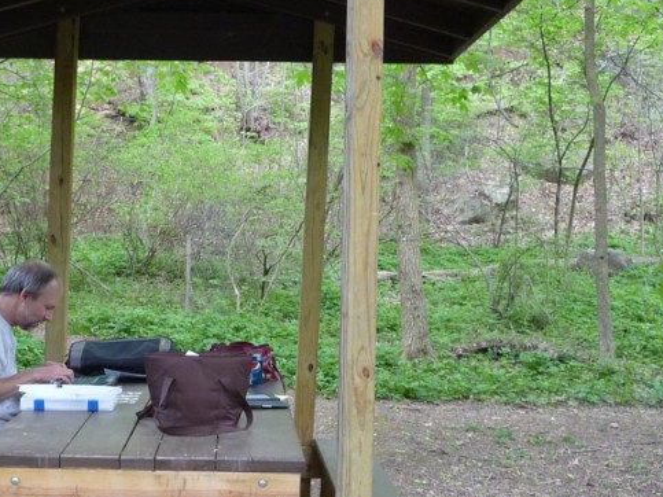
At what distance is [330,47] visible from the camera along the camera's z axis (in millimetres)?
5174

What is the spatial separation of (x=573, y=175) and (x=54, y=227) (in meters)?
16.6

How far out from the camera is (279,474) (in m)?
3.24

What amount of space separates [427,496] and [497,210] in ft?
47.7

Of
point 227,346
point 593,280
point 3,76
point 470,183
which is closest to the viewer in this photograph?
point 227,346

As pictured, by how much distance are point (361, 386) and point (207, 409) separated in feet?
2.32

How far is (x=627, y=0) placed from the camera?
412 inches

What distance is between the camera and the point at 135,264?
1554cm

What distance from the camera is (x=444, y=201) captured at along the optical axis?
68.0ft

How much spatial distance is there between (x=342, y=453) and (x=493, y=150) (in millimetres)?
17284

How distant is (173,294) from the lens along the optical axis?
14.7 m

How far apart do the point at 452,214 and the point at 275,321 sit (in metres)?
8.38

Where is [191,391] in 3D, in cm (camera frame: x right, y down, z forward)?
(-48, 50, 348)

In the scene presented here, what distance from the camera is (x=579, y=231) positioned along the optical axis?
2085 cm

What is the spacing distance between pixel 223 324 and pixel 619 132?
14343mm

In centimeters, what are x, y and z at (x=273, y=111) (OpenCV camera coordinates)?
(-101, -233, 1768)

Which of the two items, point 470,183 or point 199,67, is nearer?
point 199,67

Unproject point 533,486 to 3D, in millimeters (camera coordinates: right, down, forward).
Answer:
(1323, 1583, 6890)

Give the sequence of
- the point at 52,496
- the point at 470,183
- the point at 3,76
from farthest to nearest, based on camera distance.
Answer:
the point at 470,183
the point at 3,76
the point at 52,496

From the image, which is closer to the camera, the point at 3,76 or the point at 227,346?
the point at 227,346

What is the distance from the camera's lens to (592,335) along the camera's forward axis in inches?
503

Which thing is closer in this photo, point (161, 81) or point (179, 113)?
point (161, 81)

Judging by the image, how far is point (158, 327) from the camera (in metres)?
12.2
